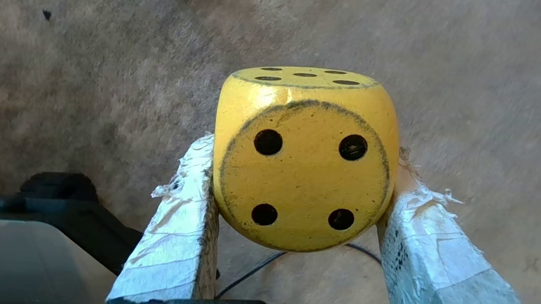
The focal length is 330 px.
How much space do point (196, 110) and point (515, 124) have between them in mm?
538

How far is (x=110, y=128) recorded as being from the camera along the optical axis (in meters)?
0.55

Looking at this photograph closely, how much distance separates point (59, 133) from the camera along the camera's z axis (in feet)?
1.80

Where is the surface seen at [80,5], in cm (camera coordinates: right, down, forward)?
(-30.6, -23.5, 52.3)

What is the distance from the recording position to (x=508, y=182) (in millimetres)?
566

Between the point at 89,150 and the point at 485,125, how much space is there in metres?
0.67

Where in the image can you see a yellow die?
(304,168)

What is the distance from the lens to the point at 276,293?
58.5cm

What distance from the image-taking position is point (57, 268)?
0.31 meters

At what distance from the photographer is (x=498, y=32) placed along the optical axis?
1.733 feet

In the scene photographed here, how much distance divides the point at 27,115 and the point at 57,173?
5.16 inches

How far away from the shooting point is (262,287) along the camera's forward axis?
22.88 inches

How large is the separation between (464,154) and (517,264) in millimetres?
244

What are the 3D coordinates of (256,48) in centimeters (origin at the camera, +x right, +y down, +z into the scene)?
(-2.3, -16.7, 53.2)

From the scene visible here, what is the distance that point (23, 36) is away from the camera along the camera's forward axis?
1.736ft
